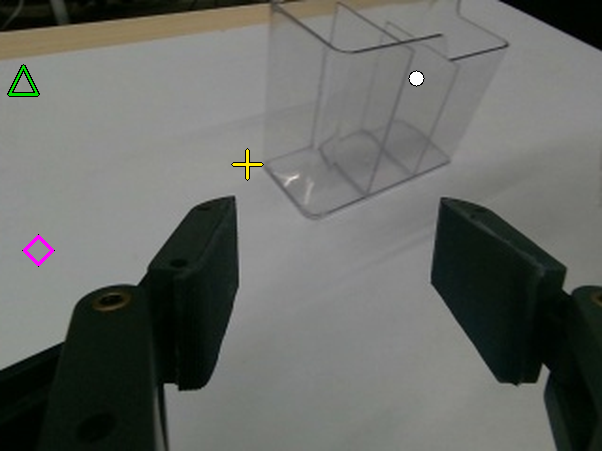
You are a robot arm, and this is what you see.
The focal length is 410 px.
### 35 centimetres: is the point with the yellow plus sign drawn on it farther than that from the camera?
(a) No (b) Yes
(a) No

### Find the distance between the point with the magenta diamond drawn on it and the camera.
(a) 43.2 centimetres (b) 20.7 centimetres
(b) 20.7 centimetres

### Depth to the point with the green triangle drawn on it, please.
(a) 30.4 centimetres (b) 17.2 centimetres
(a) 30.4 centimetres

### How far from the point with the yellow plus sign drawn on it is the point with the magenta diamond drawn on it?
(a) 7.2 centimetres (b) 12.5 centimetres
(b) 12.5 centimetres

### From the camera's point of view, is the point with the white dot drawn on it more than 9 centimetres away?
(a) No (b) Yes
(b) Yes

